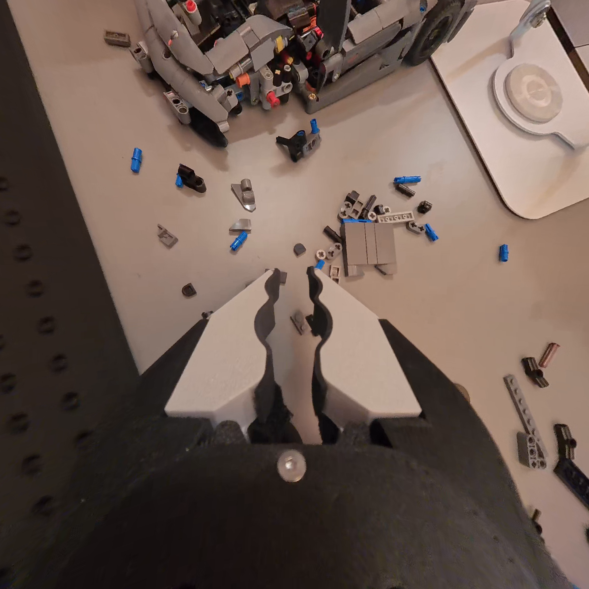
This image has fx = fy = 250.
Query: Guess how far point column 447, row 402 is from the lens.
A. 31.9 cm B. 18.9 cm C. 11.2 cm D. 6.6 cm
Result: D
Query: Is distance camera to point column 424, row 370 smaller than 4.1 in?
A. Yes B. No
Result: A
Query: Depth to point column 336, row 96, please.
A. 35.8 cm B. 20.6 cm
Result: B
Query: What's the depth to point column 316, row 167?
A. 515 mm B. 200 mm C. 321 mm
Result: B
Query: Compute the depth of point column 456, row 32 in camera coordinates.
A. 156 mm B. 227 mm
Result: B
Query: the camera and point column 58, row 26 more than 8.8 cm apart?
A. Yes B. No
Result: A
